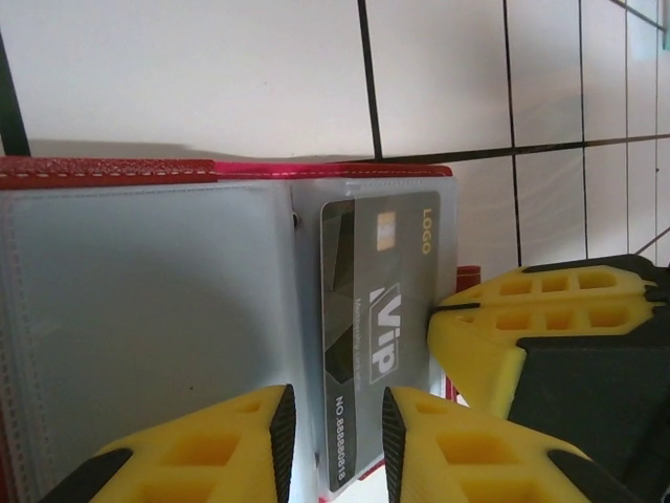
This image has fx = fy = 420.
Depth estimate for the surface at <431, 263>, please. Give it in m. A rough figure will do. 0.14 m
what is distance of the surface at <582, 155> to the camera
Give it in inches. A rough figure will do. 11 in
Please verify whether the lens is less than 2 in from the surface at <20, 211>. No
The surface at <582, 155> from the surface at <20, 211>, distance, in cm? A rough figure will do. 30 cm
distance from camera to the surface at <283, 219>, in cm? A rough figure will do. 10 cm
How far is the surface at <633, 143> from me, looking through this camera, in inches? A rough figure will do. 14 in
